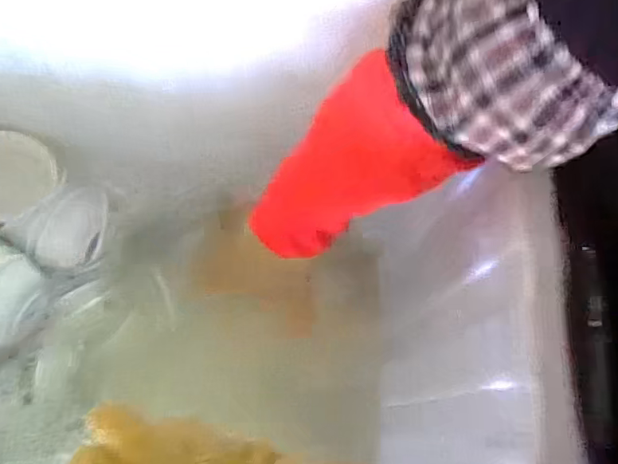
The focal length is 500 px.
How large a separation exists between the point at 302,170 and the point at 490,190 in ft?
0.44

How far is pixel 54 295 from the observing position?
57.0cm

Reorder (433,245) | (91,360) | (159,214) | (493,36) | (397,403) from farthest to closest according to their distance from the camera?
(159,214) > (91,360) > (397,403) > (433,245) > (493,36)

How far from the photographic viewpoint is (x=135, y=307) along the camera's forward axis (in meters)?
0.60

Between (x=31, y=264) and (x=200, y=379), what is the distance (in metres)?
0.24

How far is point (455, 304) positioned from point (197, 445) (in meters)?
0.23

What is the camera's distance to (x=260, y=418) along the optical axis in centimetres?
56.7

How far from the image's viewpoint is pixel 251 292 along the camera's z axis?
63.2 centimetres

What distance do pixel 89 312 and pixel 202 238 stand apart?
160 millimetres

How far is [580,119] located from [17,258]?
557mm

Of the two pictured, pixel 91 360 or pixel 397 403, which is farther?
pixel 91 360

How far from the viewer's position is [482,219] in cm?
36.6

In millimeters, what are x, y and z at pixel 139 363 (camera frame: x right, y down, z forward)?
(-199, 154, 582)

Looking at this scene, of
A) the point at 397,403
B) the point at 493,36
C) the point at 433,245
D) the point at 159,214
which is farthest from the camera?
the point at 159,214

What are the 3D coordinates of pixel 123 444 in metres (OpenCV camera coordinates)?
(-0.097, 0.111, 0.258)

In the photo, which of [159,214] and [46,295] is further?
[159,214]

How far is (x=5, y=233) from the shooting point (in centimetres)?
57.4

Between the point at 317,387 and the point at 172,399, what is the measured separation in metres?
0.17

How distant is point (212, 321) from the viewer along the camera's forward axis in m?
0.61

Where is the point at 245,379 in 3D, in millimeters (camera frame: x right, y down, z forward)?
(-75, 175, 589)

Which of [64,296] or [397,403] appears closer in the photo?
[397,403]

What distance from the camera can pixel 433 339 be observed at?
0.44m

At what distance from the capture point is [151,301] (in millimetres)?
609
